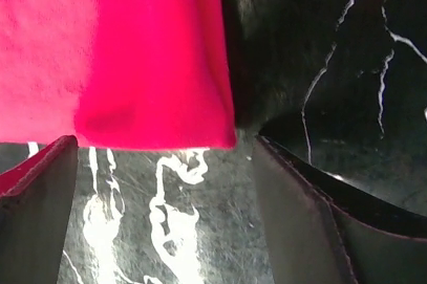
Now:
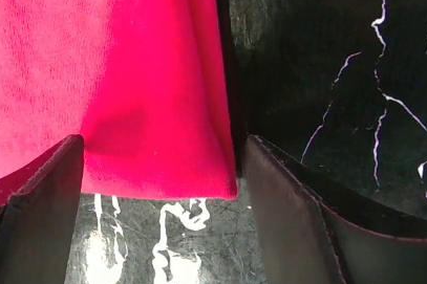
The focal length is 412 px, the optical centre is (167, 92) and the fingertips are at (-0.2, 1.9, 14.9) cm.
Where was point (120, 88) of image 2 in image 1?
[112, 33]
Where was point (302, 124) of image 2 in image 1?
[304, 68]
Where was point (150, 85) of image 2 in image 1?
[144, 28]
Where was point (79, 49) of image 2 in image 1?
out of view
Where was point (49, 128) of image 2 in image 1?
[39, 78]
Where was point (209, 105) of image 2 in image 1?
[207, 53]
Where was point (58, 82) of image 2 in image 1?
[47, 29]
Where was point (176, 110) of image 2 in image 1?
[172, 54]
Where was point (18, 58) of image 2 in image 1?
[4, 5]
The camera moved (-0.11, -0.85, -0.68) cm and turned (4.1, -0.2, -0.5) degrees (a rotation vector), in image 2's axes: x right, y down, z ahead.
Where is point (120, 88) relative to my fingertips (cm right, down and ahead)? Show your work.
Match in image 1: (112, 33)
Lens distortion: small
Without the rotation = (112, 33) rotated by (-4.1, 0.2, 0.5) degrees = (114, 62)
Parallax in y = 62 - 88 = -26 px
Pixels from centre = 62 - 92 = -30 px
Depth = (focal length * move down - pixels from centre * move ahead) / parallax = (412 * (-0.85) - (-30) * (-0.68)) / (-26) = (-350.2 - 20.4) / (-26) = -370.6 / (-26) = 14.3 cm
Right of the camera = (x - centre x) * depth / focal length = (120 - 167) * 14.3 / 412 = -1.6 cm
Down from the camera = (y - centre y) * depth / focal length = (88 - 92) * 14.3 / 412 = -0.1 cm
From the fingertips = (right, down, depth) - fingertips = (-1.6, -0.1, 14.3) - (-0.2, 1.9, 14.9) = (-1.4, -2.0, -0.6) cm
Between the fingers? no
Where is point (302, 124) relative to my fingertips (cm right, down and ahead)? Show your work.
Match in image 1: (304, 68)
Lens distortion: small
Without the rotation = (304, 68) rotated by (-4.1, 0.2, 0.5) degrees = (305, 99)
Parallax in y = 99 - 124 = -25 px
Pixels from centre = 99 - 92 = 7 px
Depth = (focal length * move down - pixels from centre * move ahead) / parallax = (412 * (-0.85) - 7 * (-0.68)) / (-25) = (-350.2 - (-4.76)) / (-25) = -345.44 / (-25) = 13.8 cm
Right of the camera = (x - centre x) * depth / focal length = (302 - 167) * 13.8 / 412 = 4.5 cm
Down from the camera = (y - centre y) * depth / focal length = (124 - 92) * 13.8 / 412 = 1.1 cm
From the fingertips = (right, down, depth) - fingertips = (4.5, 1.1, 13.8) - (-0.2, 1.9, 14.9) = (4.7, -0.8, -1.1) cm
Between the fingers? maybe
